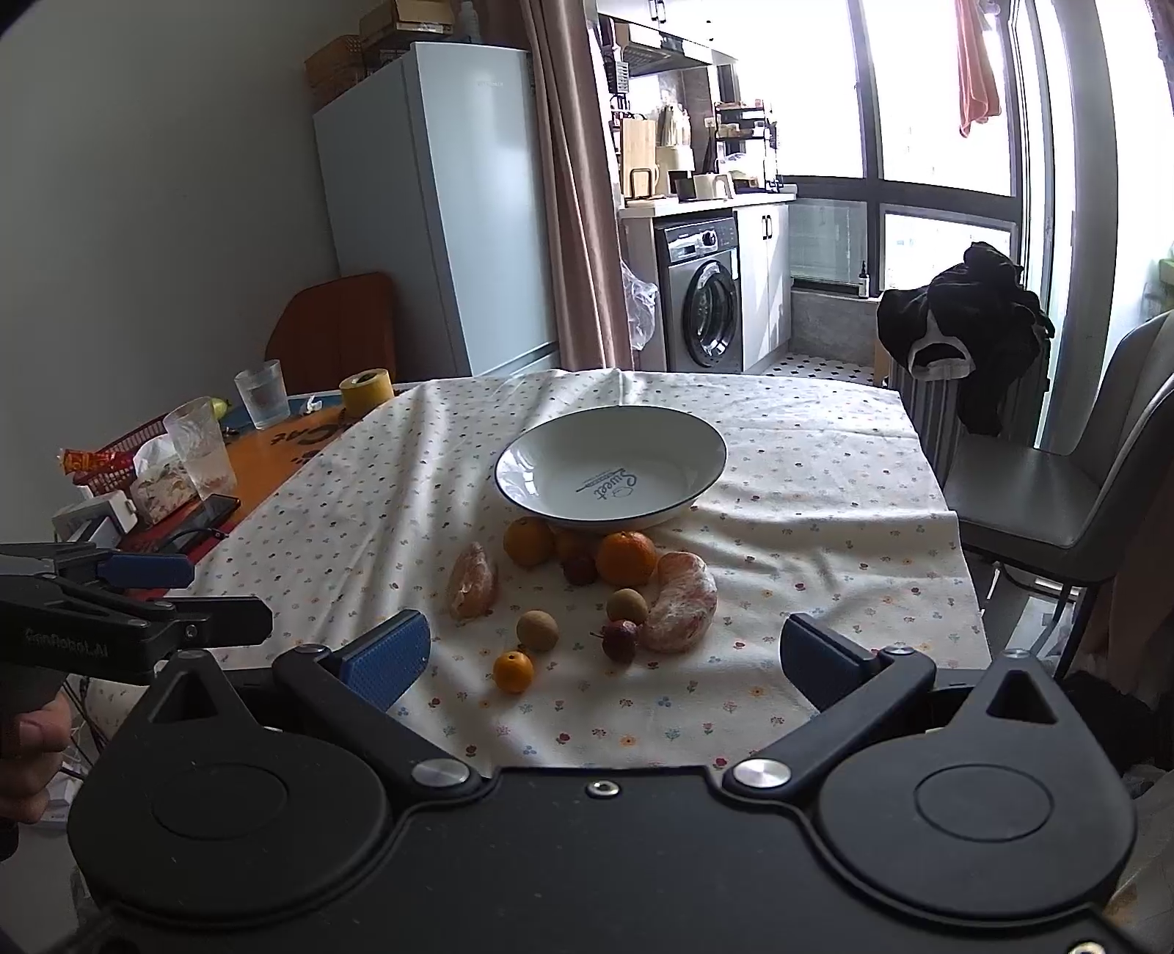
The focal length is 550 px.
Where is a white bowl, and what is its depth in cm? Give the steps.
Location: (629, 465)
Edge pixels: (496, 482), (725, 456)
Apparent size = √((725 - 496)² + (482 - 456)²) = 230 px
Physical size ≈ 19.9 cm
Depth = focal length · physical size / apparent size = 550 · 19.9 / 230 = 47.6 cm
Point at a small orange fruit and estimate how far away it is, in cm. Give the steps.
Location: (527, 541)
Edge pixels: (503, 543), (554, 543)
Apparent size = 554 - 503 = 51 px
Physical size ≈ 3.9 cm
Depth = focal length · physical size / apparent size = 550 · 3.9 / 51 = 42.1 cm
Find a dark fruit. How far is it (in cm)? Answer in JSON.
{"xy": [580, 571], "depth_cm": 39.4}
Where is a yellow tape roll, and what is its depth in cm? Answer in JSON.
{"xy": [368, 389], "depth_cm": 74.6}
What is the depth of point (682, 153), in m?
2.076
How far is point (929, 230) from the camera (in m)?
2.219
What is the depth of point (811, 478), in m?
0.478
